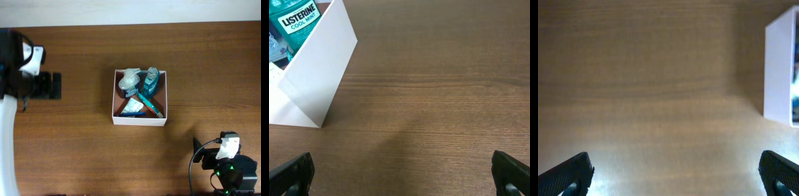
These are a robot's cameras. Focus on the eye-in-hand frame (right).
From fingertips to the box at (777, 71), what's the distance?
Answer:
30.1 cm
